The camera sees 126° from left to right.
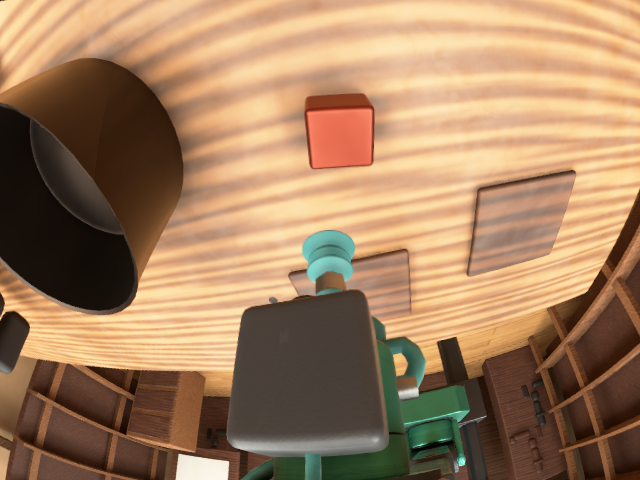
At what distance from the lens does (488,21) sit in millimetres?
196

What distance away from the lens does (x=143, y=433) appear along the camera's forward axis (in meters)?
2.173

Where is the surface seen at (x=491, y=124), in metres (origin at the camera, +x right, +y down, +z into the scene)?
(0.196, -0.132, 0.274)

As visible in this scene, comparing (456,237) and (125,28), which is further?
(456,237)

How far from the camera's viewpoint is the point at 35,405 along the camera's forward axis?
1398 mm

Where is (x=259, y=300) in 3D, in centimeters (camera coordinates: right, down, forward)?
(-10.3, 10.3, 48.2)

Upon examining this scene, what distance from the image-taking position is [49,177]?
286 millimetres

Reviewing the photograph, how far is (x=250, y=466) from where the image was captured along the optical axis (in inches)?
109.02

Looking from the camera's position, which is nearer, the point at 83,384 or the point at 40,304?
the point at 40,304

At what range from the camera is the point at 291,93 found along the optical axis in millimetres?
257

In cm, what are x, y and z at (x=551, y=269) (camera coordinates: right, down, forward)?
(47.4, 6.0, 46.3)

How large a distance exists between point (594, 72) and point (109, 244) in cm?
70.4

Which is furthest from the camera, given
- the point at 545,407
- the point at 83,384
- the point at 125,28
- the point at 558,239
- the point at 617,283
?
the point at 545,407

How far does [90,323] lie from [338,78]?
2.578ft

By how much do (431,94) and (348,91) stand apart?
86 mm

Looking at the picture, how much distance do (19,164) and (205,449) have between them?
3.539m

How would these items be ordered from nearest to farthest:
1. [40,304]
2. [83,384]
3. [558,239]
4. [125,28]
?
[125,28] < [558,239] < [40,304] < [83,384]

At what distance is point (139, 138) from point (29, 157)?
254 mm

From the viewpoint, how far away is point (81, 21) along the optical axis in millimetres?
168

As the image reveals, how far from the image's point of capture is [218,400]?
354.4cm

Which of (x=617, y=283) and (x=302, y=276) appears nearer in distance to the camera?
(x=302, y=276)

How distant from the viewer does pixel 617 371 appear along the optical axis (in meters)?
1.332
